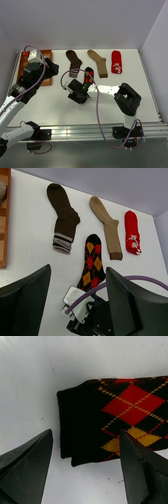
Question: Compute the lateral displacement of the black-orange argyle sock @ (151, 412) from the center of the fingertips. Reply in plain English.
Answer: To be in line with the black-orange argyle sock @ (151, 412), the fingertips should slide 58 mm to the right.

Question: How far forward is the black-orange argyle sock @ (151, 412), measured from the fingertips along where the gripper points? Reply in plain English.
Answer: Along where the gripper points, the separation between its tips and the black-orange argyle sock @ (151, 412) is 27 mm.

